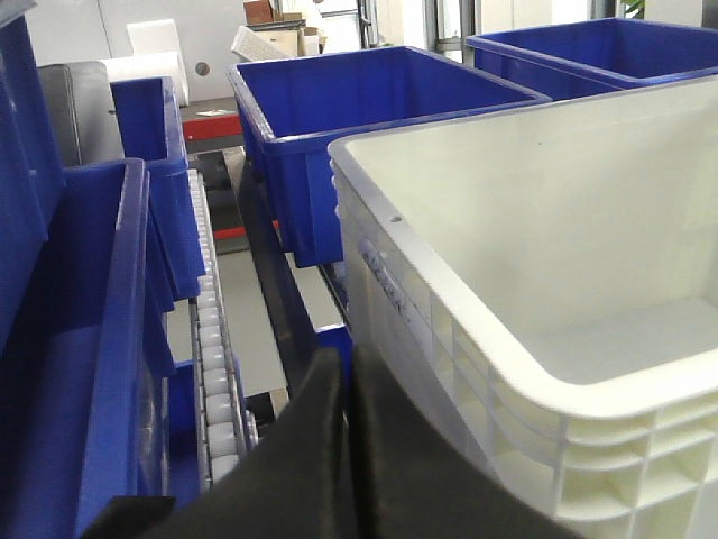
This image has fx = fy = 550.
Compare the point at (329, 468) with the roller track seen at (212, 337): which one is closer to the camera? The point at (329, 468) is closest.
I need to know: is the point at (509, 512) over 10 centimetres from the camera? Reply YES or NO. NO
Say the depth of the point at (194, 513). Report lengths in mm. Close to 63 millimetres.
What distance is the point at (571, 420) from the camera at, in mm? About 176 millimetres.
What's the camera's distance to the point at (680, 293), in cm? About 54.9 centimetres.
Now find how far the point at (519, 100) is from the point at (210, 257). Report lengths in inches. Somewhere around 17.9 inches.
